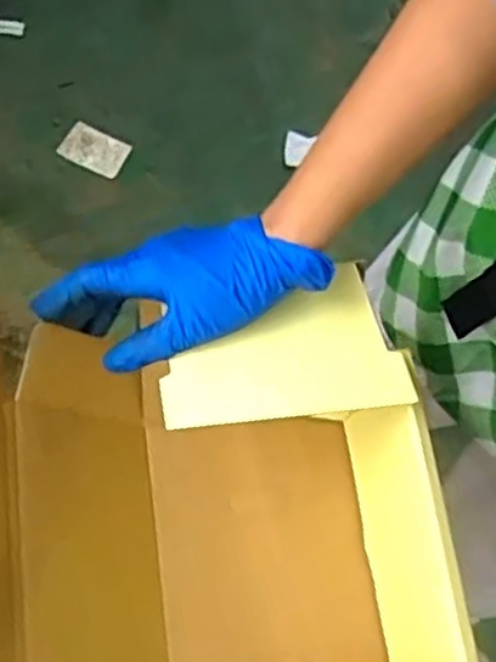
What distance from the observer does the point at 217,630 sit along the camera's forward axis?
492mm

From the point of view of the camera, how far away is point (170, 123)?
138.3cm

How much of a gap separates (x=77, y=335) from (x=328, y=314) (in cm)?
14.9

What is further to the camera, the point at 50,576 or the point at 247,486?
the point at 247,486

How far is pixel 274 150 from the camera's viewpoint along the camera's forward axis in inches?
53.47

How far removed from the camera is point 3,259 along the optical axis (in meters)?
1.229

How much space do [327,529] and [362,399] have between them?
0.431 feet

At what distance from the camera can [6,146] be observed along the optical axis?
131.4 centimetres

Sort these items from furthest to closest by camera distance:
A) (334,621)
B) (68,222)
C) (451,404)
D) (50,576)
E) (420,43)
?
1. (68,222)
2. (451,404)
3. (334,621)
4. (50,576)
5. (420,43)

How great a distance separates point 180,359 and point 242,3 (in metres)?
1.227

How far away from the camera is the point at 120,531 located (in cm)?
49.7

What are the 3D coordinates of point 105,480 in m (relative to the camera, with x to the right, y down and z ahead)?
(-0.092, 0.095, 0.495)

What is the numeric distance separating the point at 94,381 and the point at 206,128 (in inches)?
38.15

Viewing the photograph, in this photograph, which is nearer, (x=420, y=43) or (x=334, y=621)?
(x=420, y=43)

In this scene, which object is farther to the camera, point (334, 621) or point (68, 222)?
point (68, 222)

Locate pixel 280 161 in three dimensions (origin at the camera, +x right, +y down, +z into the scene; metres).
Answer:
(0.046, -0.275, 1.347)

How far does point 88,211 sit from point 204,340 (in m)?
0.916

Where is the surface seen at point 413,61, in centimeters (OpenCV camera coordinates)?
(7.6, -12.6, 40.1)

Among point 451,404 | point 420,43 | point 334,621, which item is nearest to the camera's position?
point 420,43

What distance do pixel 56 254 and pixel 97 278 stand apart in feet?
2.800

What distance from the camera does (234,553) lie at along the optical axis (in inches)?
20.23

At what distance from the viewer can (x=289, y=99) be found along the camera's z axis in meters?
1.408

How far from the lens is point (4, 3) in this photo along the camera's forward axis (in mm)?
1408
